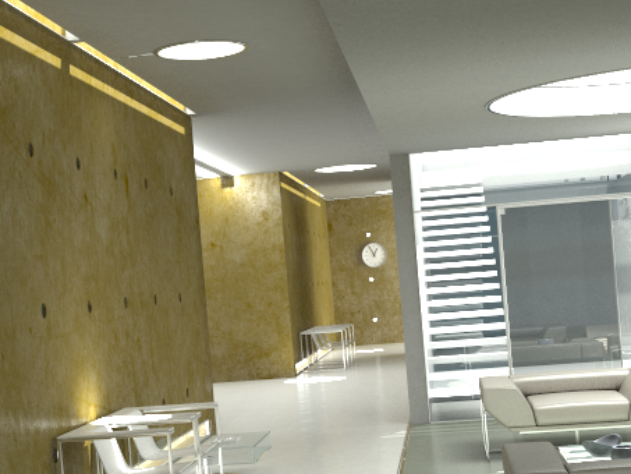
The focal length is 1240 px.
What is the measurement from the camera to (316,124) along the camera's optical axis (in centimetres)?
1435

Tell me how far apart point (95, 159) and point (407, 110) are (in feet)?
7.65

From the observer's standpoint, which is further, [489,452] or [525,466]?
[489,452]

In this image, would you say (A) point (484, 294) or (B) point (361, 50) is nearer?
(B) point (361, 50)

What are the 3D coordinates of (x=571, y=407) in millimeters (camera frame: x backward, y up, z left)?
(-9469, -1308, -1960)

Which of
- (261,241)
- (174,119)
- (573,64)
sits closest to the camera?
(573,64)

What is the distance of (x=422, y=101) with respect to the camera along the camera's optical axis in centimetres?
876

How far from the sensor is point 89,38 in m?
8.59

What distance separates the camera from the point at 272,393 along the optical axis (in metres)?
17.0

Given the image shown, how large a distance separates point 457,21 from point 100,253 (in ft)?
12.7

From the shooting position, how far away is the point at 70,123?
28.0 feet

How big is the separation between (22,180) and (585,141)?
21.5ft

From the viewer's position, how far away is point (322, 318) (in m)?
24.8

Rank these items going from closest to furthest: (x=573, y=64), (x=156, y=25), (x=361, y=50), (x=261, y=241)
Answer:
1. (x=361, y=50)
2. (x=573, y=64)
3. (x=156, y=25)
4. (x=261, y=241)

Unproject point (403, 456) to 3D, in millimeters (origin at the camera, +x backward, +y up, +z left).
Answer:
(-10150, -1811, -724)

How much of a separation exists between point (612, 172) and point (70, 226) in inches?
237

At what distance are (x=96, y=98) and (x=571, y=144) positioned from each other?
5120 millimetres

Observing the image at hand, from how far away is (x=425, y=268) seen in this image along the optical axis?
40.6 feet

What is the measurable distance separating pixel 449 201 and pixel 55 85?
5172 mm

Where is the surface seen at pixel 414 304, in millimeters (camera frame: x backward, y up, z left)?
(-12364, -678, -987)

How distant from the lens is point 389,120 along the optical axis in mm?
9699

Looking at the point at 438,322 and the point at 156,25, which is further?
the point at 438,322

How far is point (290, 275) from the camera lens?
66.2 feet
